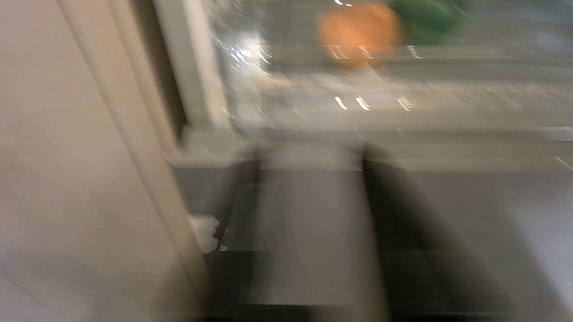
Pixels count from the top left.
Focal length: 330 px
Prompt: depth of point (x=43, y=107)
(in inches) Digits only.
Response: 15.5

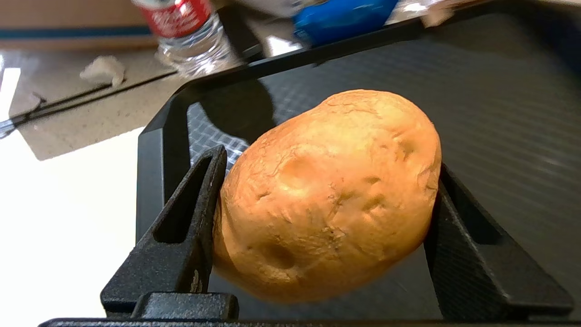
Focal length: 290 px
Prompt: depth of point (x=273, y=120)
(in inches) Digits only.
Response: 11.5

